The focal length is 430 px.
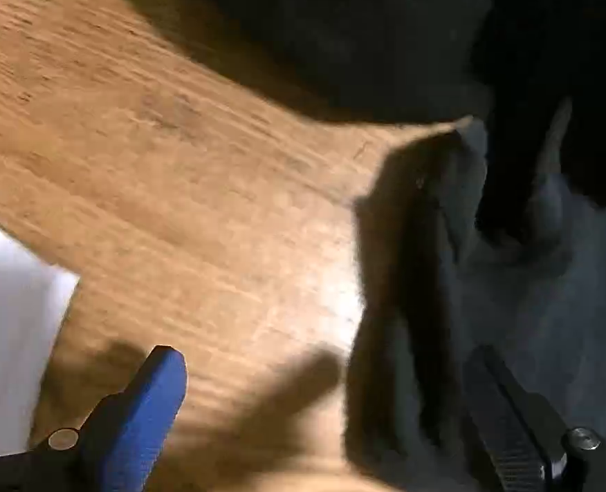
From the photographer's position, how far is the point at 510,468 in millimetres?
73

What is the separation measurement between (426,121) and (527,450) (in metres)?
0.165

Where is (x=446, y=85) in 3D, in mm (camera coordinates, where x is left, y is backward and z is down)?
(-68, -184, -77)

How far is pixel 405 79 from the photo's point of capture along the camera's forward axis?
18.0cm

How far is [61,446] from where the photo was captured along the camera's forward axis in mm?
66

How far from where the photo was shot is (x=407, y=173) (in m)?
0.195

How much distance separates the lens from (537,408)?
0.250ft

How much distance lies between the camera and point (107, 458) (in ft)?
0.211

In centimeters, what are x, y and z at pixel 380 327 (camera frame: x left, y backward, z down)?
(-3.4, -18.2, 3.6)

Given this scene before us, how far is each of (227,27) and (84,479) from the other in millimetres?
197

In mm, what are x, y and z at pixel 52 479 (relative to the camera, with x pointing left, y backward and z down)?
(44, -56, 41)

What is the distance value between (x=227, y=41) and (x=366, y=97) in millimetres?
73

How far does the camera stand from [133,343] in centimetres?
16.0

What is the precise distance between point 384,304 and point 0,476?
0.159 m

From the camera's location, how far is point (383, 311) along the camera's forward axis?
7.20 inches

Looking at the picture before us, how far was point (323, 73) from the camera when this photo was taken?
17.8 cm
